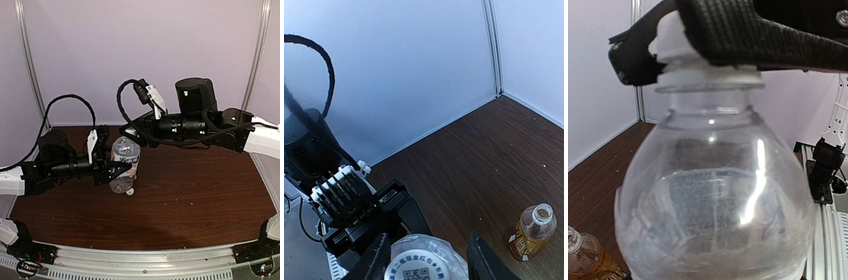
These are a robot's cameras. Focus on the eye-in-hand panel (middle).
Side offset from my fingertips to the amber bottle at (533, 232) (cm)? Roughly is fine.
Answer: 16 centimetres to the right
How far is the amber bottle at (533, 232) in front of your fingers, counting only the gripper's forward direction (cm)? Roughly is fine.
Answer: about 11 centimetres
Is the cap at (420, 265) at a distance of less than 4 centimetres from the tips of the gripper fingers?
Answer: yes
